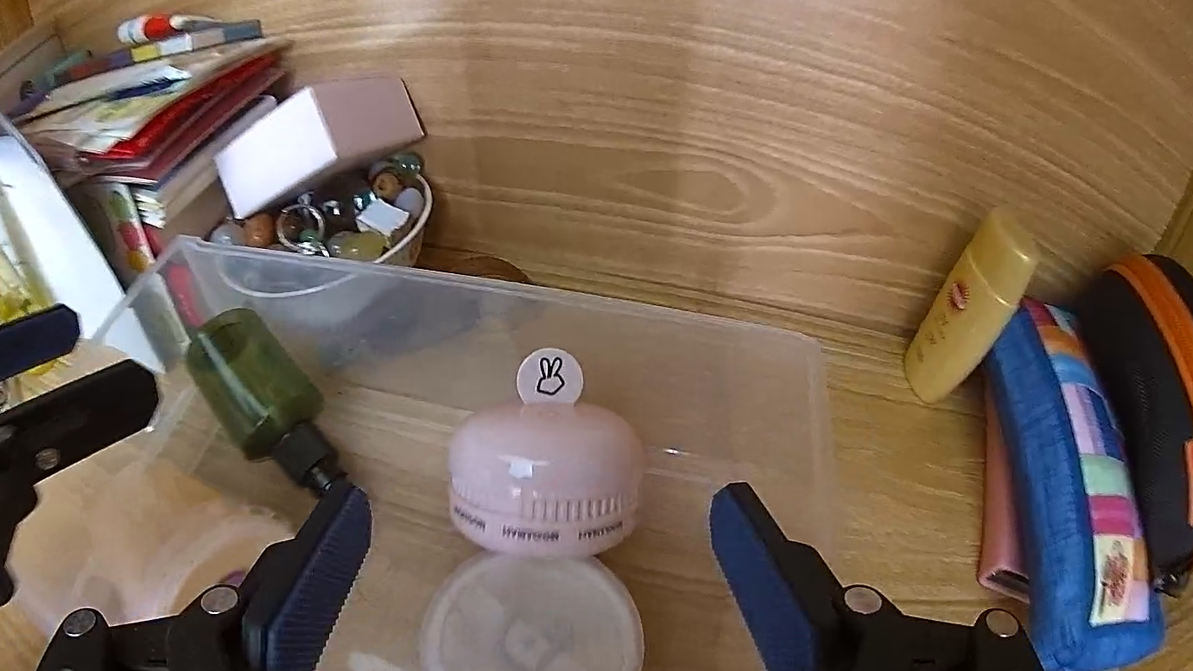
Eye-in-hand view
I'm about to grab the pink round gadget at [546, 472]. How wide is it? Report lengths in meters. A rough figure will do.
That'd be about 0.06 m.
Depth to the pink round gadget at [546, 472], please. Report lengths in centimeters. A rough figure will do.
About 15 cm.
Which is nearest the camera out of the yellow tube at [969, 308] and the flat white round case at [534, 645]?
The flat white round case is closest.
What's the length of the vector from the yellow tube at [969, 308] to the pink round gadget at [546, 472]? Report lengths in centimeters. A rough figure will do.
About 20 cm.
